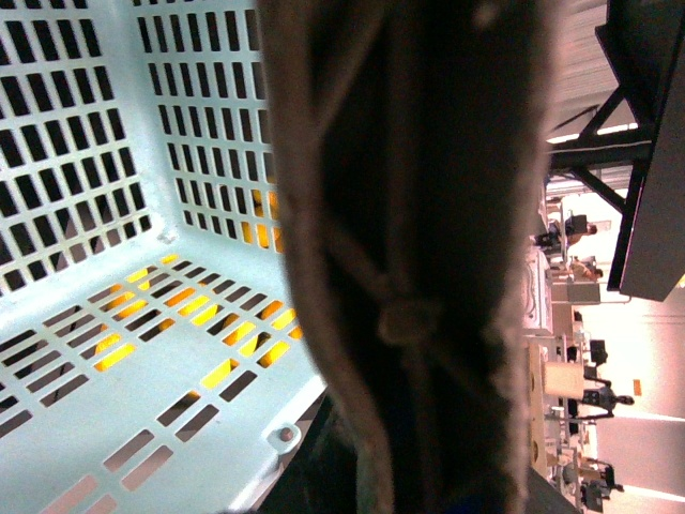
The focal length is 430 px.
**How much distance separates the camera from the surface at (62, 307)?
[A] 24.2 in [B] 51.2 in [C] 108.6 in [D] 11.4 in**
[D] 11.4 in

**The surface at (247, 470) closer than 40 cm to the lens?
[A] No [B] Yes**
[B] Yes

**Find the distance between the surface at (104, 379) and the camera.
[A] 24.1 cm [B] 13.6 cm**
[A] 24.1 cm

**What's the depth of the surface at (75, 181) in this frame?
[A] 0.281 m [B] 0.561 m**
[A] 0.281 m

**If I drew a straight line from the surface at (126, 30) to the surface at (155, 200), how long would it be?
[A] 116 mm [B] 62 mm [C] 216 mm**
[A] 116 mm

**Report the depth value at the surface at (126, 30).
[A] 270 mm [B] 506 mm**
[A] 270 mm

